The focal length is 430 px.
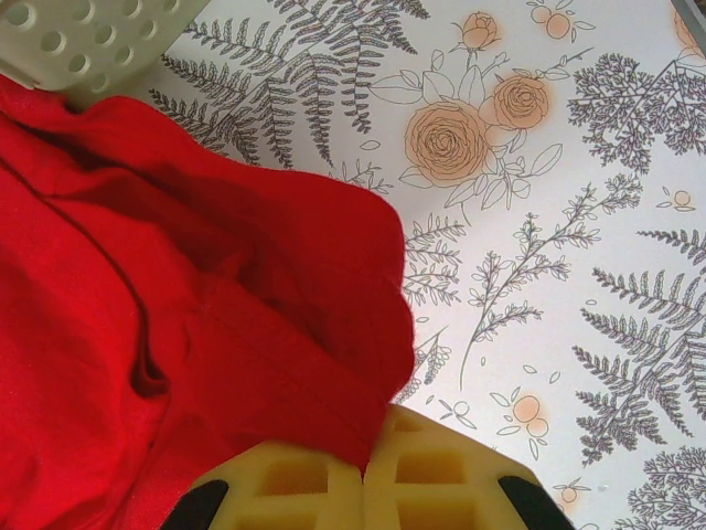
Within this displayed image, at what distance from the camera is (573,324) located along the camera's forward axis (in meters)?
0.200

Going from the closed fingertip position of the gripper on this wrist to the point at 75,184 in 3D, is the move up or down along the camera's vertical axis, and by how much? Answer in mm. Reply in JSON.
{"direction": "up", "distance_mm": 64}

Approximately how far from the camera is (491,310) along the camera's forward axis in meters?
0.199

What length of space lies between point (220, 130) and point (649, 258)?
0.211m

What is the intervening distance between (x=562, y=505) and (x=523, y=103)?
0.188 m

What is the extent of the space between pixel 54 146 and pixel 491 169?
0.183 m

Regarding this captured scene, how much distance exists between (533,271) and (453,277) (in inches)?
1.48

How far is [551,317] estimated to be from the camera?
7.85 inches

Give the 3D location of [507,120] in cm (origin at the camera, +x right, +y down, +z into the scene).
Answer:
(7.2, -6.8, 20.4)

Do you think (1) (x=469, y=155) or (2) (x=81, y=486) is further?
(1) (x=469, y=155)

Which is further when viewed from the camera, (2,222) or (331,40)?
(331,40)

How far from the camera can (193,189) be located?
0.147m

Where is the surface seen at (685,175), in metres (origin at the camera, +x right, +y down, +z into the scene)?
(0.159, -0.043, 0.205)

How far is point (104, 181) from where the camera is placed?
15.1 cm

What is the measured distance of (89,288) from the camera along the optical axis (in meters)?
0.141

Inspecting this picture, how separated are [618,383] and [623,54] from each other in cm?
15.8

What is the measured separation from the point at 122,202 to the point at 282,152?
76 mm

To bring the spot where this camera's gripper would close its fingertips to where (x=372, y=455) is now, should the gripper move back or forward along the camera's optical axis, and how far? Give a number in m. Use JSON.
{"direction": "back", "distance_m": 0.023}

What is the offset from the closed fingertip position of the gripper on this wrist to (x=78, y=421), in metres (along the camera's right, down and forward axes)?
(-0.094, 0.017, 0.049)

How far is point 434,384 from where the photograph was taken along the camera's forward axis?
196 mm

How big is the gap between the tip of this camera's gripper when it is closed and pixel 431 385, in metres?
0.110

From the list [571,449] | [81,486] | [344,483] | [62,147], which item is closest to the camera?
[344,483]

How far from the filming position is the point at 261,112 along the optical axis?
20.1 centimetres

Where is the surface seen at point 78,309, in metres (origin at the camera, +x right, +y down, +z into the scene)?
(-0.093, 0.015, 0.142)

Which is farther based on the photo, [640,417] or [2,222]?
[640,417]

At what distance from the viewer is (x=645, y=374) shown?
0.654 ft

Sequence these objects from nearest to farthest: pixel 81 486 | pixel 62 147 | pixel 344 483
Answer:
pixel 344 483 < pixel 81 486 < pixel 62 147
